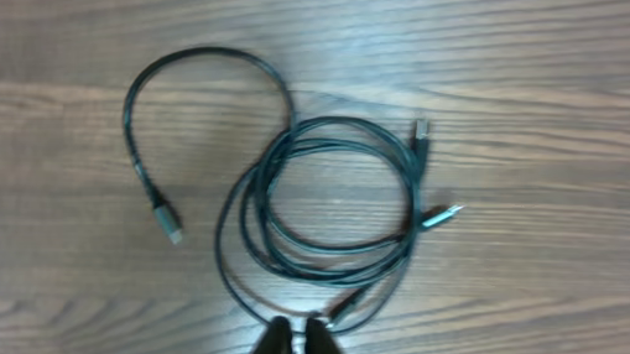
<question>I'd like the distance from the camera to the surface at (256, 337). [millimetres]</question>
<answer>315</answer>
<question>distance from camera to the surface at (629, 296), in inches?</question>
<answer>13.0</answer>
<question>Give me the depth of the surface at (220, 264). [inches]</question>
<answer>11.9</answer>
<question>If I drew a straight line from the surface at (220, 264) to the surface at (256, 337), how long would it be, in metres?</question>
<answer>0.068</answer>
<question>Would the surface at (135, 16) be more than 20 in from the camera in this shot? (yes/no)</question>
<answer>No</answer>
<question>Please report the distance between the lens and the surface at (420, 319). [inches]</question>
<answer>12.7</answer>
